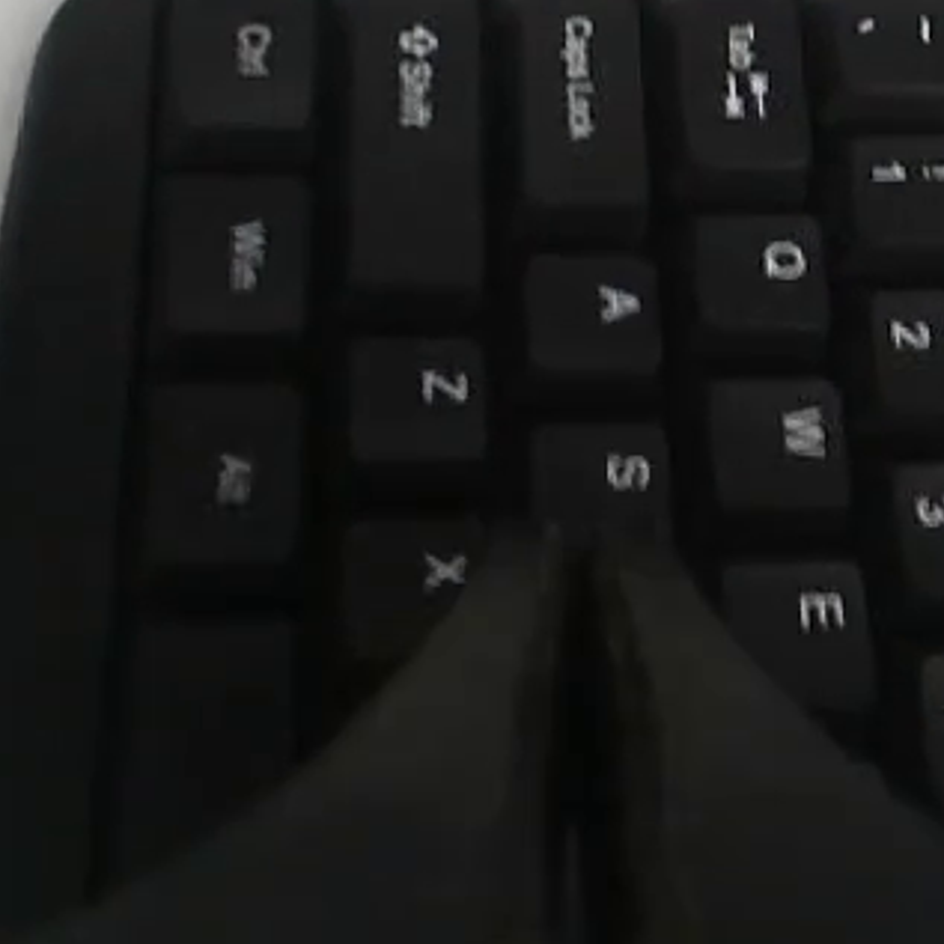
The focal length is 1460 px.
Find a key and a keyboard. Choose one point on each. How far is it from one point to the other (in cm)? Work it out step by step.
Key: at (576, 37), depth ≈ 16.9 cm
Keyboard: at (814, 272), depth ≈ 16.0 cm
Gap across the image ≈ 3.8 cm
Depth gap = 16.9 - 16.0 = 0.9 cm
Distance = √(gap across the image² + depth gap²) = √(3.8² + 0.9²) = 3.9 cm
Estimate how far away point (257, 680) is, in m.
0.142
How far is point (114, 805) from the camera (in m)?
0.138
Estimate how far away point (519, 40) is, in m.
0.169
